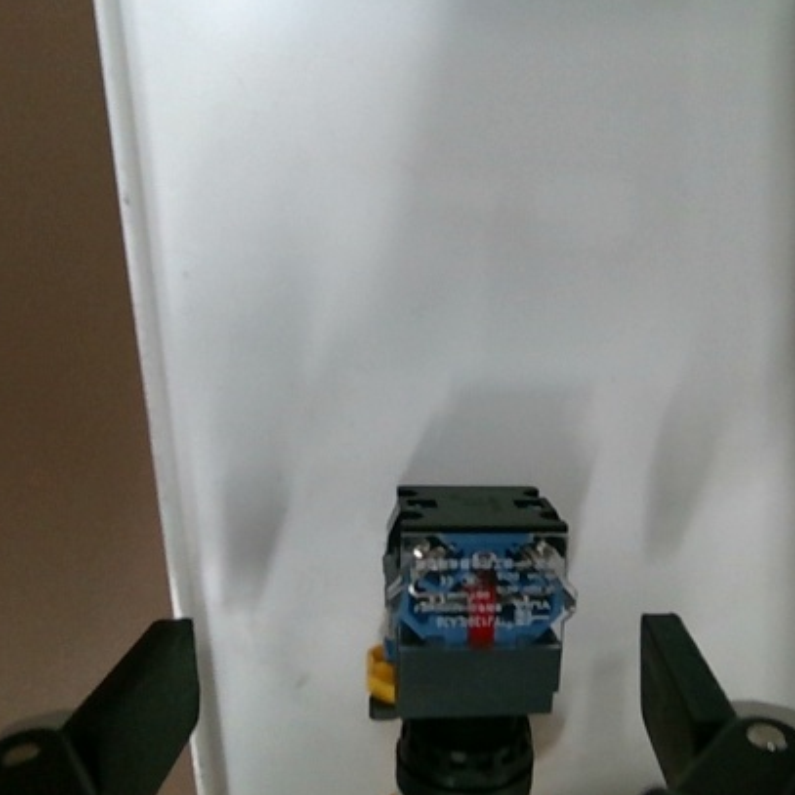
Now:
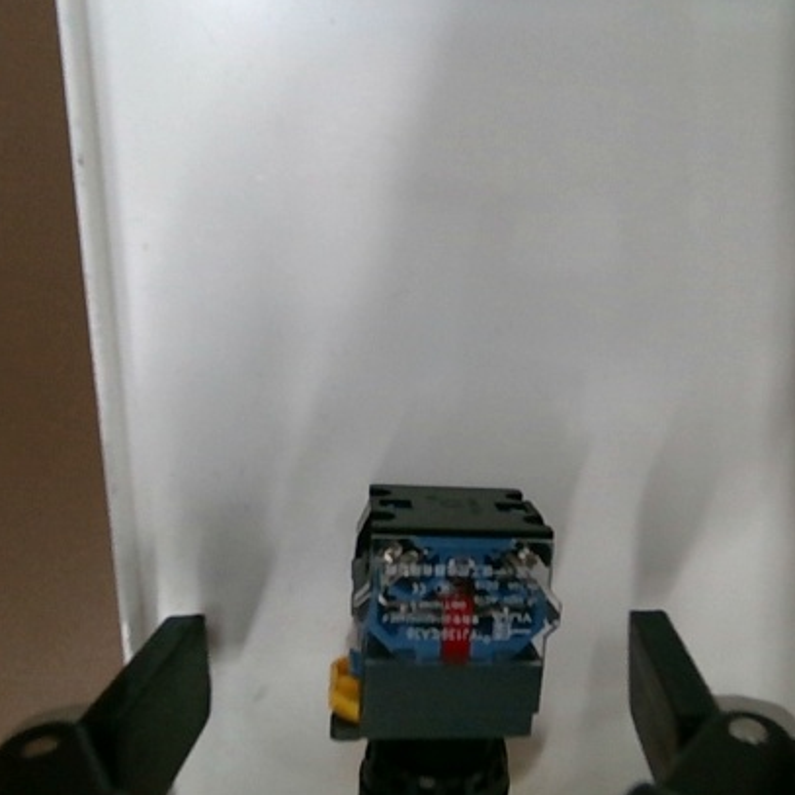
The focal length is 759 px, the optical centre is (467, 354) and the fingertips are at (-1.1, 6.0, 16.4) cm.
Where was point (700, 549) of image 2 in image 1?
[706, 515]
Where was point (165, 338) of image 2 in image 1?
[204, 353]
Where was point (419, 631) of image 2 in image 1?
[448, 620]
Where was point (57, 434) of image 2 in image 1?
[85, 439]
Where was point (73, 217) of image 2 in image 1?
[120, 251]
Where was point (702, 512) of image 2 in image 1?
[707, 480]
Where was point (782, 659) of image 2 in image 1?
[786, 611]
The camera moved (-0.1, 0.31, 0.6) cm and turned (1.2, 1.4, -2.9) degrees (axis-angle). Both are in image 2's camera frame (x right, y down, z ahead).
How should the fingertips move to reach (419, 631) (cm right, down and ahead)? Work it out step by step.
Same point in image 1: (448, 620)
Lens distortion: small
Corrected for the turn = (448, 620) rotated by (-1.2, -1.4, 2.9) degrees = (415, 637)
Shift in y = 637 - 631 = 6 px, too small to triangulate
Depth by eye: about 13.1 cm
Right of the camera = (x - centre x) * depth / focal length = (419 - 467) * 13.1 / 759 = -0.8 cm
Down from the camera = (y - centre y) * depth / focal length = (631 - 354) * 13.1 / 759 = 4.8 cm
From the fingertips = (right, down, depth) - fingertips = (-0.8, 4.8, 13.1) - (-1.1, 6.0, 16.4) = (0.3, -1.2, -3.3) cm
Is that point where the fingertips would close? maybe
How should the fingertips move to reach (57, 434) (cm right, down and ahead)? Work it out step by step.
Same point in image 1: (85, 439)
Lens distortion: small
Corrected for the turn = (85, 439) rotated by (-1.2, -1.4, 2.9) degrees = (56, 436)
Shift in y = 436 - 434 = 2 px, too small to triangulate
Depth by eye: about 35.0 cm
Right of the camera: about -19.1 cm
Down from the camera: about 3.7 cm
From the fingertips = (right, down, depth) - fingertips = (-19.1, 3.7, 35.0) - (-1.1, 6.0, 16.4) = (-18.0, -2.3, 18.6) cm
Is that point where the fingertips would close? no
